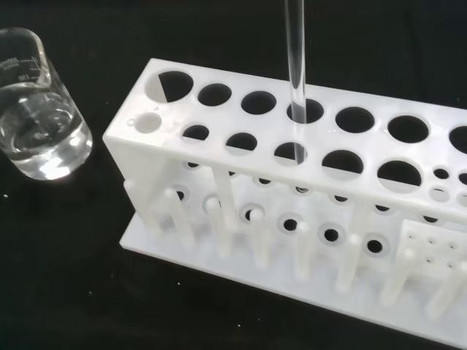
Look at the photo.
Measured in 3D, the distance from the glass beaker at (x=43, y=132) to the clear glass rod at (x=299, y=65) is 20.7 centimeters.
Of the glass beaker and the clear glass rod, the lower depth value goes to the clear glass rod.
